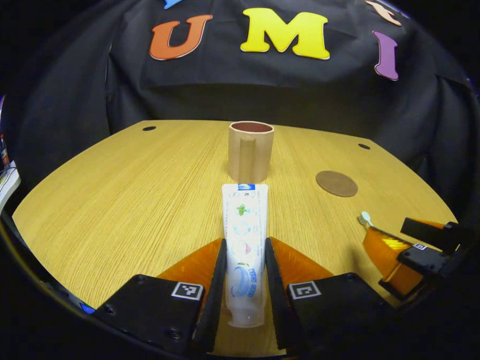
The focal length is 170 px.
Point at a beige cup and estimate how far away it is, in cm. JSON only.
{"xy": [250, 149], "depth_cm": 21.4}
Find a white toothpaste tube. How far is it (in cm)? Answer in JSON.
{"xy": [245, 197], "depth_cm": 13.9}
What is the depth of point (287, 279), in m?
0.079
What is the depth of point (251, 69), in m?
0.517
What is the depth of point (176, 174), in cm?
28.2
